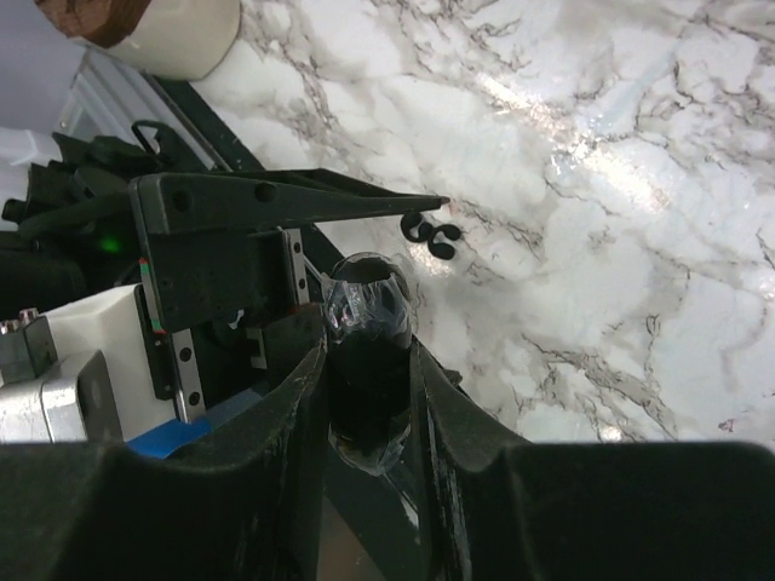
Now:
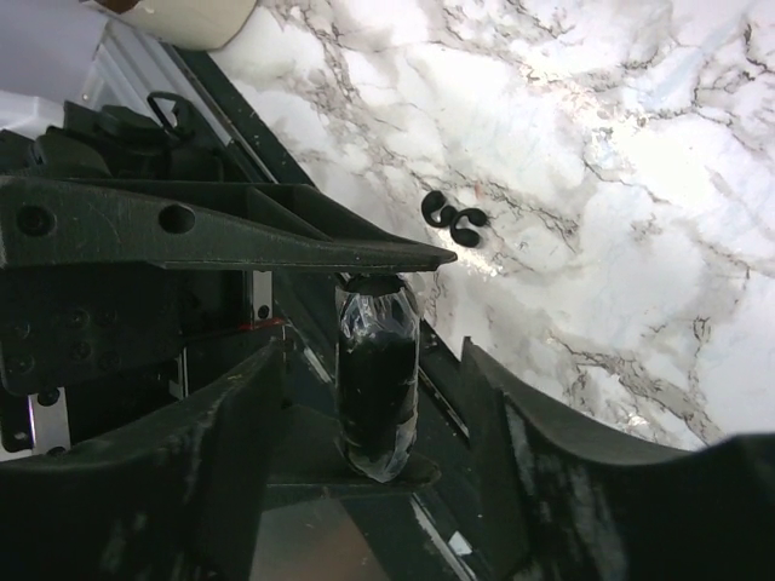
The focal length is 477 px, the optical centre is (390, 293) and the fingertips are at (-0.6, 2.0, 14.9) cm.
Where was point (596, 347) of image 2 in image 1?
[563, 346]
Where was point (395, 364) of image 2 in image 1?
[386, 355]
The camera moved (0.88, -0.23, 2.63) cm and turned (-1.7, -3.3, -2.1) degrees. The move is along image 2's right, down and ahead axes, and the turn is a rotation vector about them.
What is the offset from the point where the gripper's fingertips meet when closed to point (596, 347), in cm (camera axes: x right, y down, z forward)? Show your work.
In image 1: (563, 346)
Lens distortion: small
With the camera's turn undone = (563, 346) rotated by (1.7, 3.3, 2.1) degrees = (592, 340)
Shift in y = 340 − 347 = -7 px, too small to triangulate
Depth ≈ 28.2 cm
Right of the camera = (x − centre x) × depth / focal length = (596 − 390) × 28.2 / 477 = 12.2 cm
Down from the camera = (y − centre y) × depth / focal length = (347 − 293) × 28.2 / 477 = 3.2 cm
Offset = (right, down, depth) − fingertips = (12.2, 3.2, 28.2) − (-0.6, 2.0, 14.9) = (12.8, 1.2, 13.3) cm
If I closed now, would that point be between the fingertips? no
